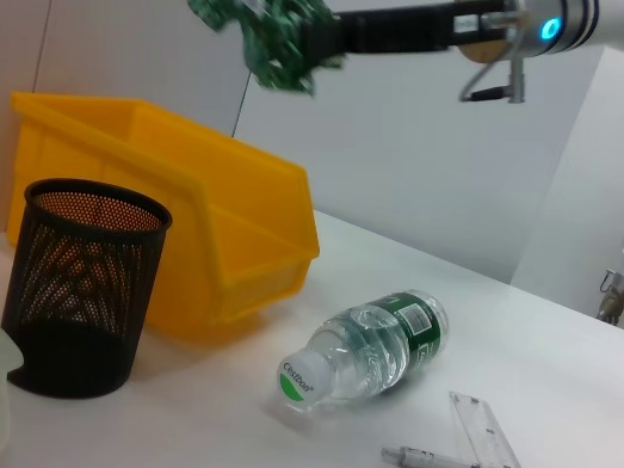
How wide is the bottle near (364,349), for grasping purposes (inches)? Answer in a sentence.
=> The bottle near (364,349) is approximately 2.2 inches in width.
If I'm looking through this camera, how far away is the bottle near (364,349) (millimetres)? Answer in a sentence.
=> The distance between the lens and the bottle near (364,349) is 472 millimetres.
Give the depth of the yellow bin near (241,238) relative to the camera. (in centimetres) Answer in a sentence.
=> In this image, the depth of the yellow bin near (241,238) is roughly 60.0 centimetres.
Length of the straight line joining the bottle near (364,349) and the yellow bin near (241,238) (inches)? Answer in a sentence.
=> The distance of the bottle near (364,349) from the yellow bin near (241,238) is about 6.7 inches.
